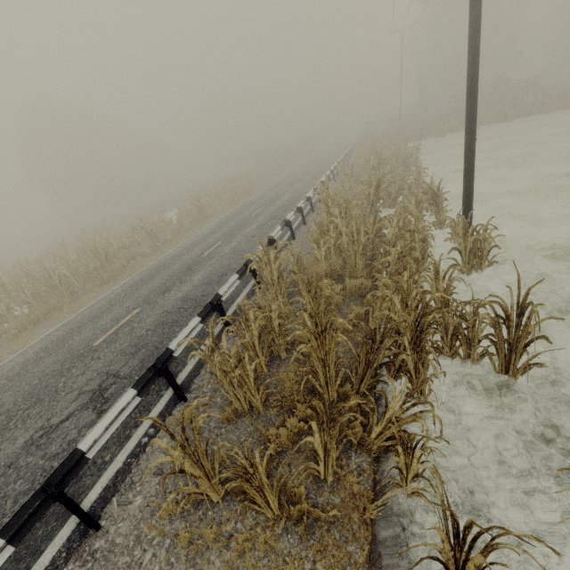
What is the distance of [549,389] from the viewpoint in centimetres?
430

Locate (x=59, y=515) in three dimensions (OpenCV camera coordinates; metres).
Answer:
(-3.07, 3.13, 3.88)

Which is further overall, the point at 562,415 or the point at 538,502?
the point at 562,415

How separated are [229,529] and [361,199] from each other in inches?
499

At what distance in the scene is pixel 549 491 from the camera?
329 cm

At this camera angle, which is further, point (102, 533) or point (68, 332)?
point (68, 332)

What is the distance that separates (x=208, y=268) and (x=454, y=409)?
8.98m

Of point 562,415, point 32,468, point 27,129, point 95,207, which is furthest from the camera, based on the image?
point 95,207

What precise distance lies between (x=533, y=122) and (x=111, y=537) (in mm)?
34475

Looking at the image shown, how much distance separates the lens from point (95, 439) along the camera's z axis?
4.02m

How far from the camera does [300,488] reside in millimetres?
3197

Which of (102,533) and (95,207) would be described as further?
(95,207)

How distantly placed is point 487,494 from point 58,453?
6.38m

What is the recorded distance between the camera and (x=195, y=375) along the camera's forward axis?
5.88m

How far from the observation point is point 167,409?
519 cm

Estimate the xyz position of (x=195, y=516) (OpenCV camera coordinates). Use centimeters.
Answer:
(-112, 289, 357)

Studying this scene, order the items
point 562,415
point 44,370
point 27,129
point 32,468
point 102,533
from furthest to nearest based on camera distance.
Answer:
point 27,129 → point 44,370 → point 32,468 → point 562,415 → point 102,533

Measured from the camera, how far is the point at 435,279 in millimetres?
5664
